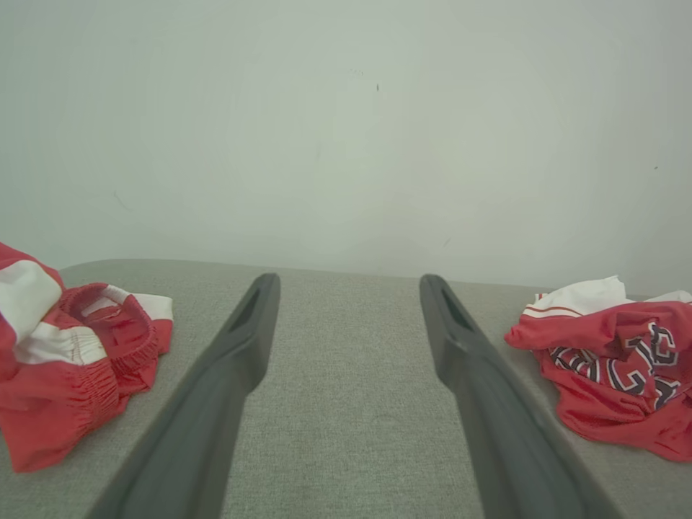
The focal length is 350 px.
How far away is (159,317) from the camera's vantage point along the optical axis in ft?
0.980

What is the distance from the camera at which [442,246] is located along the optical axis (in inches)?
26.68

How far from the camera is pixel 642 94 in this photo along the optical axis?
614mm

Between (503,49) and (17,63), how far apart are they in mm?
730

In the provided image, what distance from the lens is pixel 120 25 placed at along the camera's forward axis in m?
0.479

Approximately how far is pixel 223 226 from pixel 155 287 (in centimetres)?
23.4

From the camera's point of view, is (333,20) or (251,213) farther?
(251,213)

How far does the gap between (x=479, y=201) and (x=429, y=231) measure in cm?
10.5

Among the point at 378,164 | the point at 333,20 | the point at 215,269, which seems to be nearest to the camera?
the point at 215,269

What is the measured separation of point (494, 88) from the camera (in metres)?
0.579

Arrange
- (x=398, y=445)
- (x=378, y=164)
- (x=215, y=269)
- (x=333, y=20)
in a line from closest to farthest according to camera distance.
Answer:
(x=398, y=445) → (x=215, y=269) → (x=333, y=20) → (x=378, y=164)

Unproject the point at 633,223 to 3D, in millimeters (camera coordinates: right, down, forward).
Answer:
(593, -75, 714)

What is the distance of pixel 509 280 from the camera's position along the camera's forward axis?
72.7 cm

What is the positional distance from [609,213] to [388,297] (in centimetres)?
56.3

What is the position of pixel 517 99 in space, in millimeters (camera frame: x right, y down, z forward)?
(286, -267, 590)

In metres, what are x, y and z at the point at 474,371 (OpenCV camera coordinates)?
(0.028, 0.024, 0.074)

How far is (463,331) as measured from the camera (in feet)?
0.273

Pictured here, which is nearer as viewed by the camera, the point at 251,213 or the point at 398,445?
the point at 398,445

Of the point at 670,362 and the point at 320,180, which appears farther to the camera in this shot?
the point at 320,180

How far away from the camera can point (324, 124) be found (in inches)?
22.25

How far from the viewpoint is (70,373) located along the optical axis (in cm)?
18.4

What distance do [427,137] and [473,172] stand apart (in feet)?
0.355

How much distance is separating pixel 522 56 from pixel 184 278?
2.009 ft
